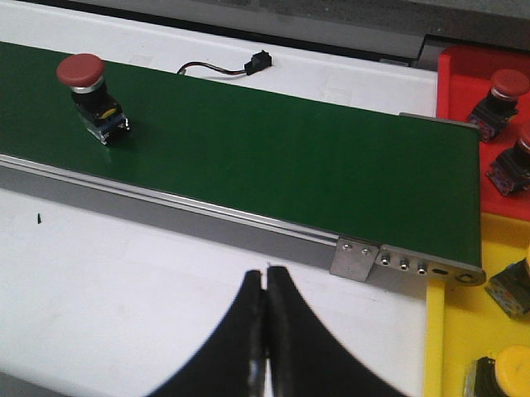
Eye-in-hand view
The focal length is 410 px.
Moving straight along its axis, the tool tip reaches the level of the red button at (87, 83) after 0.247 m.
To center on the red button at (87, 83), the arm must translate left.
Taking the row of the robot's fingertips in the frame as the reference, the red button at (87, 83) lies above it.
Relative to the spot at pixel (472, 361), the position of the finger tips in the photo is higher.
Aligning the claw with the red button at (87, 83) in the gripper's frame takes 0.148 m left and 0.034 m up.
